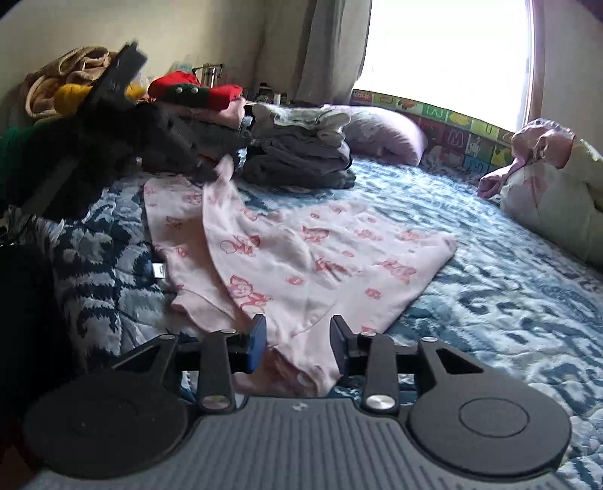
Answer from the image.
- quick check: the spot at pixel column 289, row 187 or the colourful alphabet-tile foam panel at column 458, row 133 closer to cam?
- the spot at pixel column 289, row 187
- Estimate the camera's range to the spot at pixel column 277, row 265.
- about 10.6 in
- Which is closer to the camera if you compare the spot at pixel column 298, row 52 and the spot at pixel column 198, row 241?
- the spot at pixel column 198, row 241
